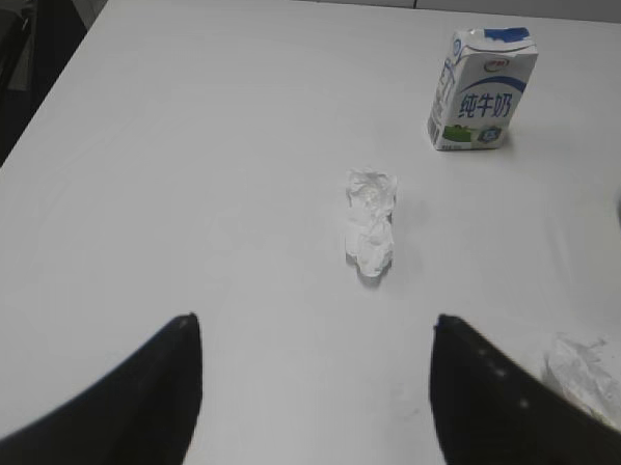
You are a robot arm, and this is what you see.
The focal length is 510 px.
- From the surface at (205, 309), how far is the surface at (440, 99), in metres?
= 0.282
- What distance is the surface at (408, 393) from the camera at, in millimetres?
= 341
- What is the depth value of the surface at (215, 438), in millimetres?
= 320
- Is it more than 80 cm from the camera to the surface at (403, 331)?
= no
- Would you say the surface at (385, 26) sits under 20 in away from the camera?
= no
